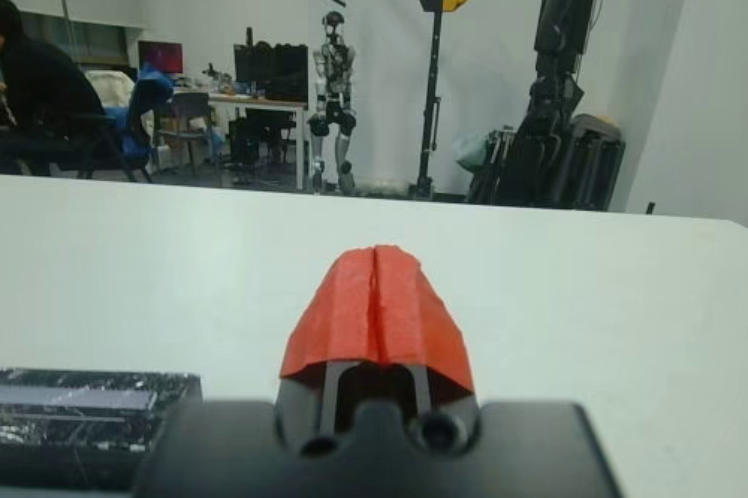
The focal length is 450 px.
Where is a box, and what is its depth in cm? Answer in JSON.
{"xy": [26, 447], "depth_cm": 18.1}
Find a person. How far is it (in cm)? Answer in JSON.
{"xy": [26, 83], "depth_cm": 214.5}
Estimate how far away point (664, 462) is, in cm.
23.5
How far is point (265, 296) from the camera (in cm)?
37.6
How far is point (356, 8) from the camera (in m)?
2.824
